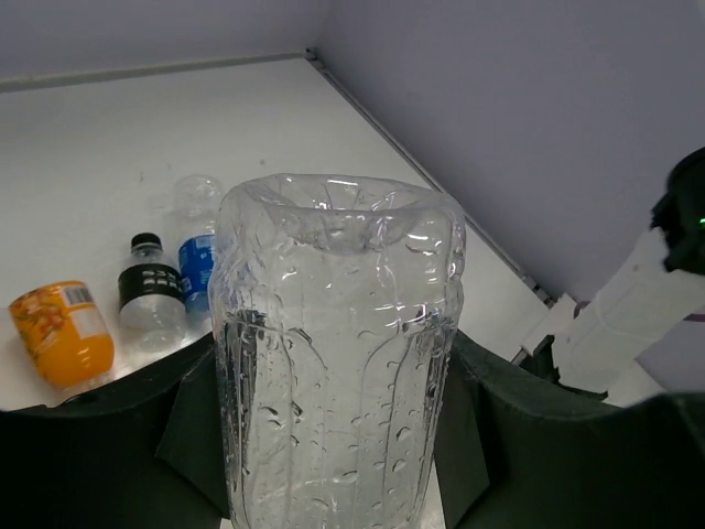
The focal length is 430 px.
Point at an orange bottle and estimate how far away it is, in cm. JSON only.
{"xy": [57, 319], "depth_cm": 37.2}
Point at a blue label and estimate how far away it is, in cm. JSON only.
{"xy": [196, 250], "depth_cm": 47.2}
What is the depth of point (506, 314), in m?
0.704
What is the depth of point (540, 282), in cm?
80.9
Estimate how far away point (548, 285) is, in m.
0.801
